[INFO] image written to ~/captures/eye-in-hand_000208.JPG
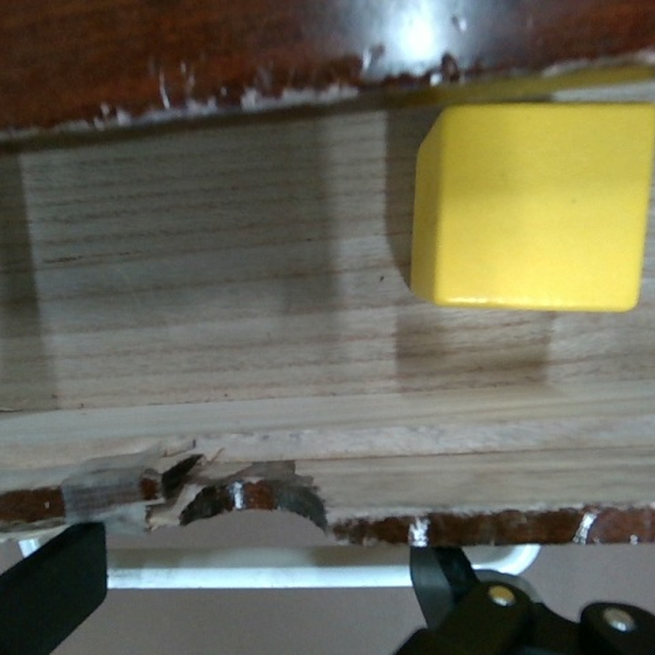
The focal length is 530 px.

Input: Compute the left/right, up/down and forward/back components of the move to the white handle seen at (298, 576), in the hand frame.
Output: right by 14 mm, down by 25 mm, forward by 19 mm
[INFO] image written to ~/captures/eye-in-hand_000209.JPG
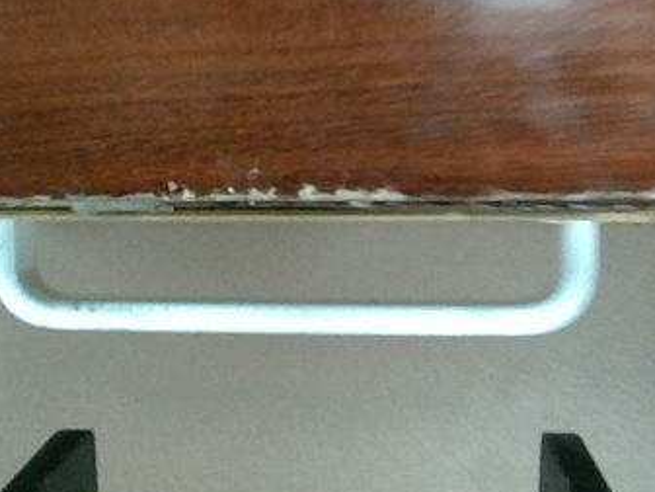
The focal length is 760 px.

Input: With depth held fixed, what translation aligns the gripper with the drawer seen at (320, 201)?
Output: right by 1 mm, up by 60 mm
